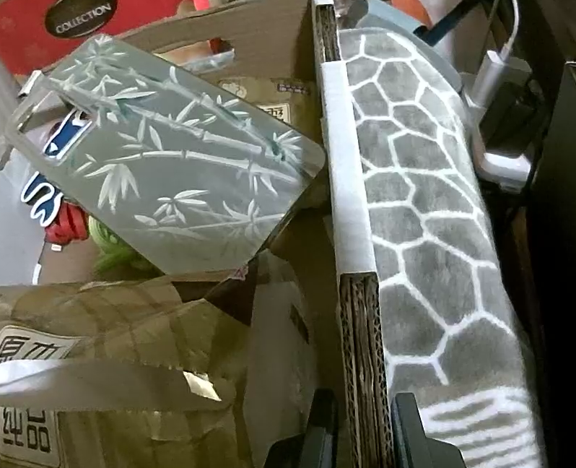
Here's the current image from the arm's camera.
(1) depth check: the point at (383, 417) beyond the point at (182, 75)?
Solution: Nope.
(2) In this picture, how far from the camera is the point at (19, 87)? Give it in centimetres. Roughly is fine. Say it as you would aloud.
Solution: Sixty-eight centimetres.
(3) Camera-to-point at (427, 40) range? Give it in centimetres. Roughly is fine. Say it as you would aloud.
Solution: Fifty-two centimetres.
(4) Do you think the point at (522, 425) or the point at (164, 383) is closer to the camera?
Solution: The point at (164, 383).
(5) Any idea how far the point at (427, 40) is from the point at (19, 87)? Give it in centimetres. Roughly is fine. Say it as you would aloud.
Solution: Seventy centimetres.
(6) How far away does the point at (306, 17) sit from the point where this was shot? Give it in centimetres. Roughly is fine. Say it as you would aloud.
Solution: Twenty-one centimetres.
